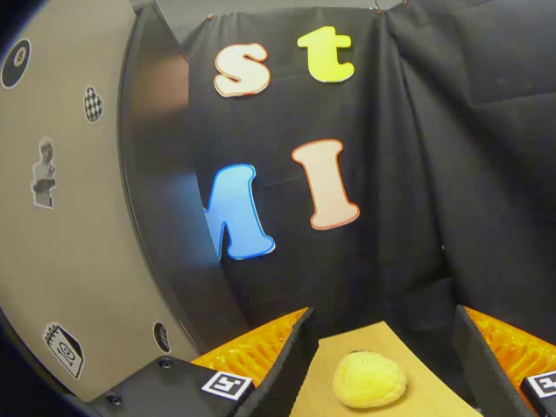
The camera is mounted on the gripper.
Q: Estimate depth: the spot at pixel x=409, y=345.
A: 0.860 m.
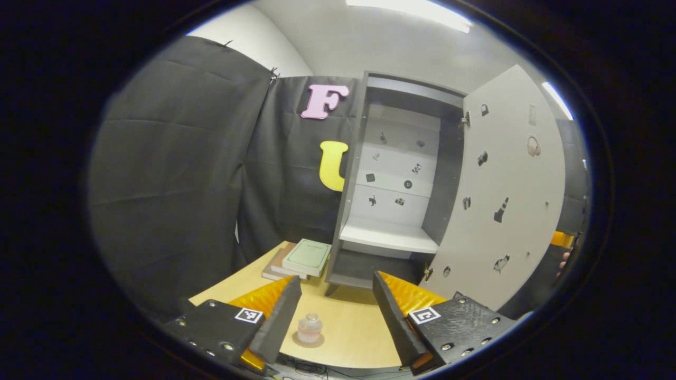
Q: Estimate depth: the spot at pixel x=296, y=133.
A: 1.033 m.
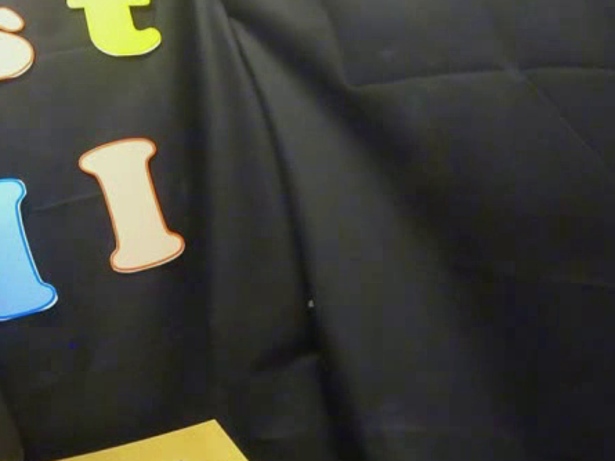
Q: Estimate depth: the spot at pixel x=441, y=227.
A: 0.748 m.
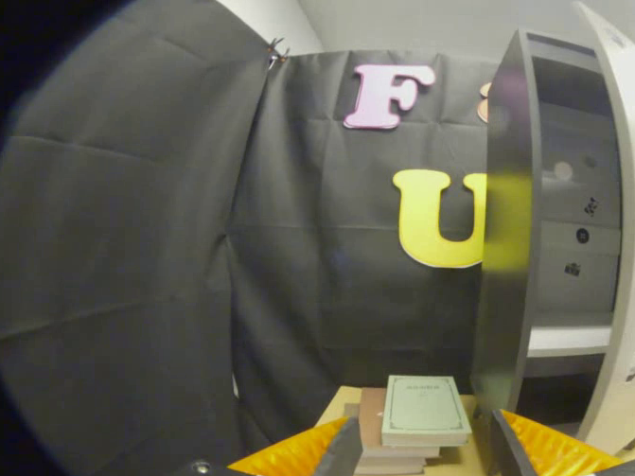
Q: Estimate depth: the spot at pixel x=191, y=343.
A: 0.770 m.
